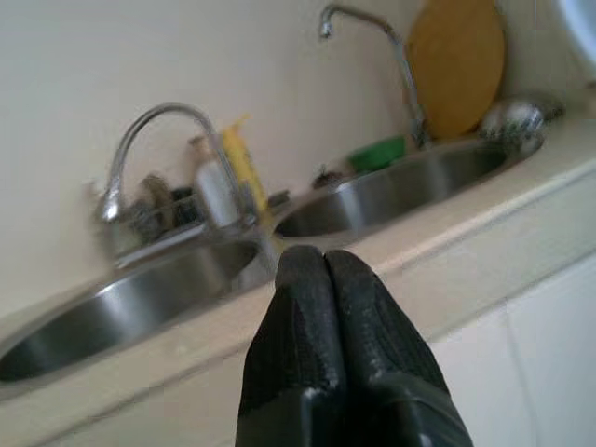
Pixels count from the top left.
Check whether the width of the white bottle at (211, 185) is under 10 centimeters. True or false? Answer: true
